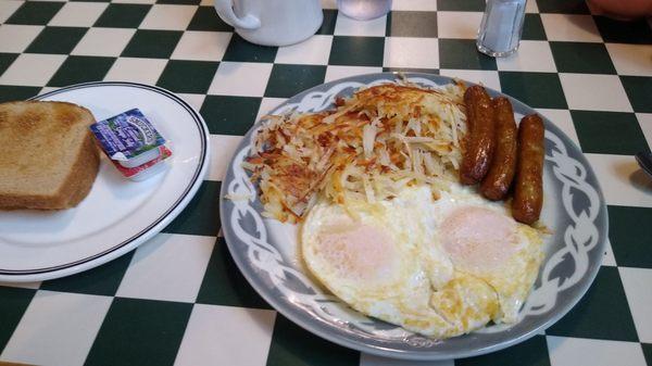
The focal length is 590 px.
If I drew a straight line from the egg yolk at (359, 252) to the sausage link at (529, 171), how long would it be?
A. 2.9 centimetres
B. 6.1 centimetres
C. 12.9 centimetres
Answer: C
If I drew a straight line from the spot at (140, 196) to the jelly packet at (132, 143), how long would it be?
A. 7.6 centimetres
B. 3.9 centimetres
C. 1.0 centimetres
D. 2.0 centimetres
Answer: B
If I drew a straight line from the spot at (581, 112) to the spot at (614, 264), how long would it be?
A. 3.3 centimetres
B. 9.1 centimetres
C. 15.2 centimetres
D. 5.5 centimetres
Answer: C
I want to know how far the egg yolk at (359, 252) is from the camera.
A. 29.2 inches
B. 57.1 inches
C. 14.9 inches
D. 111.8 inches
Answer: C
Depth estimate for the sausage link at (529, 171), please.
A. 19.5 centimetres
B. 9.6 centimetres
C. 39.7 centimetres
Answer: C
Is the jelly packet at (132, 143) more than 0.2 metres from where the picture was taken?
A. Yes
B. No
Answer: A
